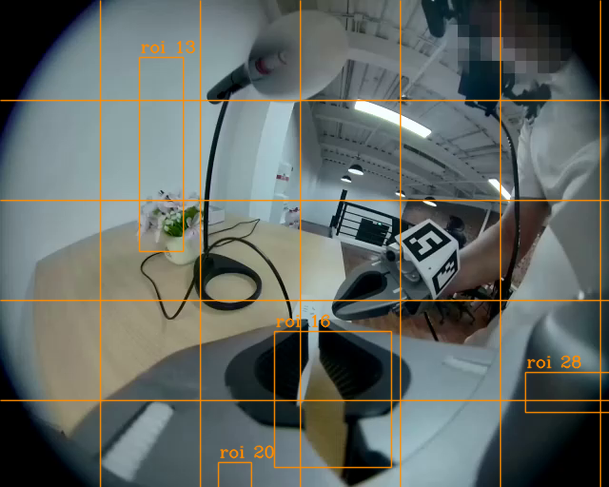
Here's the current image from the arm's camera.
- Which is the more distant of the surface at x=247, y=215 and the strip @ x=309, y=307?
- The surface at x=247, y=215
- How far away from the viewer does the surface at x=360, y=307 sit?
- Roughly 18 centimeters
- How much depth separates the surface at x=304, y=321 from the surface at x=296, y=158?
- Roughly 235 centimeters
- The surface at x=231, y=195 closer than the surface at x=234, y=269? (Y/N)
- N
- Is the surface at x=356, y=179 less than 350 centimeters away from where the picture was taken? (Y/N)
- N
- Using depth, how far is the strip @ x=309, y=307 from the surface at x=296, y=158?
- Roughly 281 centimeters
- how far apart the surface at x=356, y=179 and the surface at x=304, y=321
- Roughly 537 centimeters
